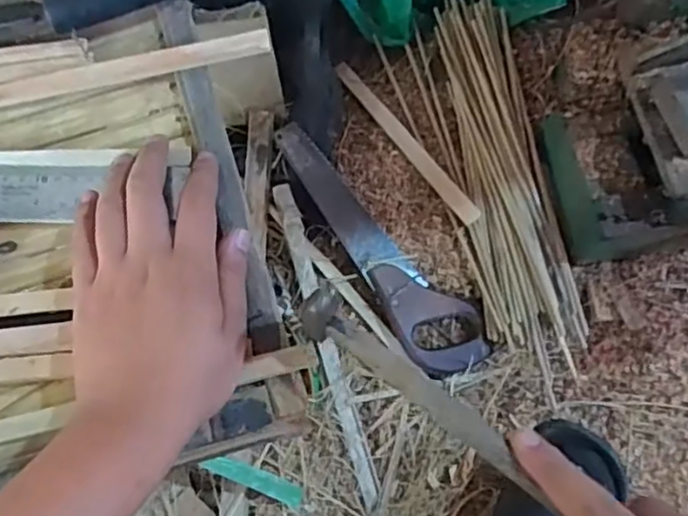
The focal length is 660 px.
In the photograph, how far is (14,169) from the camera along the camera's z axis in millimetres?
392

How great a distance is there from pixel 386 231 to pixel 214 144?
0.408m

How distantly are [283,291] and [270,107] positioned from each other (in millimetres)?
226

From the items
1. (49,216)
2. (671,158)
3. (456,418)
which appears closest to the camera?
(456,418)

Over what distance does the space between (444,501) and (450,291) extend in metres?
0.238

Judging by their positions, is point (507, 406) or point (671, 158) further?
point (507, 406)

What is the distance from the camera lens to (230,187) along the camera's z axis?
40.9cm

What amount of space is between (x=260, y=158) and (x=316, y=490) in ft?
1.279

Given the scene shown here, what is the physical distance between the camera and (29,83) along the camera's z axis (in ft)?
1.372

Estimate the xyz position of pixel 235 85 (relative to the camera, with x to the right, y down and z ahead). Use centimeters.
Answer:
(-13.2, -20.2, 78.4)

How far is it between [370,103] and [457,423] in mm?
577

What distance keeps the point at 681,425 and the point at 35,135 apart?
0.750 m

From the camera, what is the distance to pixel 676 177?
0.682 meters

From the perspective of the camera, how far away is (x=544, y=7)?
2.772ft

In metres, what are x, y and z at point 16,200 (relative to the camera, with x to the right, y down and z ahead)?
(-0.203, -0.035, 0.390)

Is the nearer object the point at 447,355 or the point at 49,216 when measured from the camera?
the point at 49,216

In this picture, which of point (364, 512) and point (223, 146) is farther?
point (364, 512)

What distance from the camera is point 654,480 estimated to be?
0.781 m

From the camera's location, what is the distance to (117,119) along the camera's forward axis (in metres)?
0.424

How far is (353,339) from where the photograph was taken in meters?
0.346

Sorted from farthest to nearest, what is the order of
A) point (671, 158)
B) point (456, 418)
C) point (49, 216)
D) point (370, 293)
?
point (370, 293) > point (671, 158) > point (49, 216) > point (456, 418)

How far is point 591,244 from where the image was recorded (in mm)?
749

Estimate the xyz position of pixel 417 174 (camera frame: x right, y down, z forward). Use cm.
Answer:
(8.2, -9.7, 81.0)
